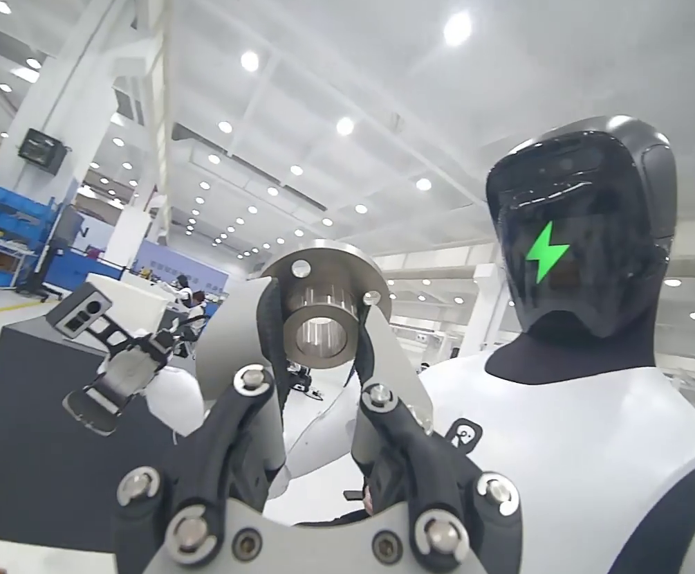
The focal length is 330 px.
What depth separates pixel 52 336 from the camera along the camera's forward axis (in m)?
0.963

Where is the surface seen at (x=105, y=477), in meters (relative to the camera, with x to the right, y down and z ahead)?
(-0.819, 0.642, 0.972)

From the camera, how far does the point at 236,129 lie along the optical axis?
6407 mm

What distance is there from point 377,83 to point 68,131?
4637 millimetres

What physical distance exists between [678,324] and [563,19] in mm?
5334

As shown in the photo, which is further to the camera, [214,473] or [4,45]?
[4,45]

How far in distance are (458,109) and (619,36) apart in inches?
69.32

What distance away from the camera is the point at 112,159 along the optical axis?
6.792 m

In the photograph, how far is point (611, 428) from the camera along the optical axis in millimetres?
272

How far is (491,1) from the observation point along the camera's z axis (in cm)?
334.7

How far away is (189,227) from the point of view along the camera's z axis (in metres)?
7.847

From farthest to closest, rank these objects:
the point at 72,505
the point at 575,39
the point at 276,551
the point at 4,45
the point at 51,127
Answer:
the point at 4,45 → the point at 51,127 → the point at 575,39 → the point at 72,505 → the point at 276,551

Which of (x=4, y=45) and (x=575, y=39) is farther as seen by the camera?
(x=4, y=45)

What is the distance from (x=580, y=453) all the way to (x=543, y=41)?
454.0cm

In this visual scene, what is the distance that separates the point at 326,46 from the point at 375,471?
5.276 meters

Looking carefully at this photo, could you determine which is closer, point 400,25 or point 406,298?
point 400,25

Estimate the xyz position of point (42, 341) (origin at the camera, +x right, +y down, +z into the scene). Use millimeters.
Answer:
(-941, 163, 898)

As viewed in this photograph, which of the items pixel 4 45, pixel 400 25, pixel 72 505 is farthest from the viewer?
pixel 4 45

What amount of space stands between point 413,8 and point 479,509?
4.722 metres

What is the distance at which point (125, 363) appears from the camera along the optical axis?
0.376 meters

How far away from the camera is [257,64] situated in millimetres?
4983

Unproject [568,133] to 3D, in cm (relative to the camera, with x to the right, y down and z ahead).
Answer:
(20.6, -14.3, 32.9)

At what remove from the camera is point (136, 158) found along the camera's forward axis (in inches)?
273.36
